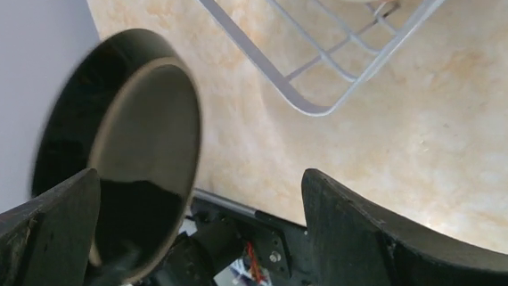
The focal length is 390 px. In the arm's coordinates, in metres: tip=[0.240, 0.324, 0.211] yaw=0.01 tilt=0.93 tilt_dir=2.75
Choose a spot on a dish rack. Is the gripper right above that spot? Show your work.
Dish rack: pixel (278, 77)
Where the gripper would land: (433, 58)
Offset right in the picture ≈ -0.037 m
Offset up in the picture ≈ 0.004 m
Picture right, in the arm's axes = (cos(yaw), sin(yaw)) = (cos(0.01), sin(0.01)) = (1.000, 0.010)
Picture up, in the arm's axes = (-sin(yaw), cos(yaw)) = (-0.010, 1.000)
Move = offset right × picture right + offset up × picture up = -0.037 × (1.000, 0.010) + 0.004 × (-0.010, 1.000) = (-0.037, 0.004) m
New position = tip + move = (0.240, 0.324) + (-0.037, 0.004) = (0.203, 0.328) m
Length of the move = √((-0.037)² + 0.004²) = 0.037 m
Lined up (within 0.02 m)? 0.037 ≥ 0.02, so no
